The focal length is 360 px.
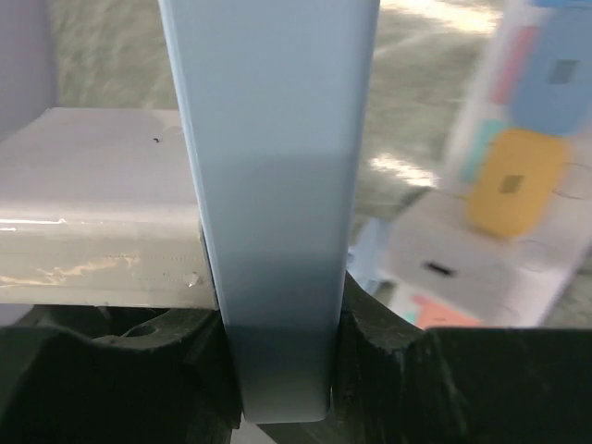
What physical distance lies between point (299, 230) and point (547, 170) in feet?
0.391

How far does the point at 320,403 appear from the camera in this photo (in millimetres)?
108

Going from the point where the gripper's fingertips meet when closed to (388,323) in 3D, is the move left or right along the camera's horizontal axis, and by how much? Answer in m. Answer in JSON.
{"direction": "right", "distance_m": 0.025}

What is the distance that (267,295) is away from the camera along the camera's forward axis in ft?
0.255

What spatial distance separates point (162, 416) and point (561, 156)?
151 millimetres

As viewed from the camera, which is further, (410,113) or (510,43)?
(410,113)

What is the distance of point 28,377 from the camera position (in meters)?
0.034

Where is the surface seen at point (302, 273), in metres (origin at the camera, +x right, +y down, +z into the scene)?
(0.000, 0.011, 0.075)

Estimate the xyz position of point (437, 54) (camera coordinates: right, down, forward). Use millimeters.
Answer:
(79, -98, 212)

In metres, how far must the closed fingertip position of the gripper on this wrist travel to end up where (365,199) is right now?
0.131

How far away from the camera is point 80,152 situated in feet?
0.287

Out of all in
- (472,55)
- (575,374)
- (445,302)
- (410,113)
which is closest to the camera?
(575,374)

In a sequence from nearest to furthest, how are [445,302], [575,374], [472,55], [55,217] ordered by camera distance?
[575,374] < [55,217] < [445,302] < [472,55]

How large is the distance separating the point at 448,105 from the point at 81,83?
0.427m

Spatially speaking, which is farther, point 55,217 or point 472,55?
point 472,55

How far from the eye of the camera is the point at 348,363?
0.082 metres

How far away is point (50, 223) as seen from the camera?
68 millimetres

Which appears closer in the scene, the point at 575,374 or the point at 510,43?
the point at 575,374

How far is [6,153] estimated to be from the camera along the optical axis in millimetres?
86

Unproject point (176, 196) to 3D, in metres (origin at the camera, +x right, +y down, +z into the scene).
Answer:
(-0.025, -0.005, 0.072)

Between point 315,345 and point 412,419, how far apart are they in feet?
0.150

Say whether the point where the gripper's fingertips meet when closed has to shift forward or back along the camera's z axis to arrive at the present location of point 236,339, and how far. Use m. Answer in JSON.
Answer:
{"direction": "back", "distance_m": 0.062}

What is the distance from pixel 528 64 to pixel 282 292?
12.6 cm

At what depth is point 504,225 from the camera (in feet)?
0.494

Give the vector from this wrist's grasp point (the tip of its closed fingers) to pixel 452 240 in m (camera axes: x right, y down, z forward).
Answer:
(0.068, -0.010, 0.002)

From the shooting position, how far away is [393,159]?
0.245 metres

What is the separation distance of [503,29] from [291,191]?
0.171 meters
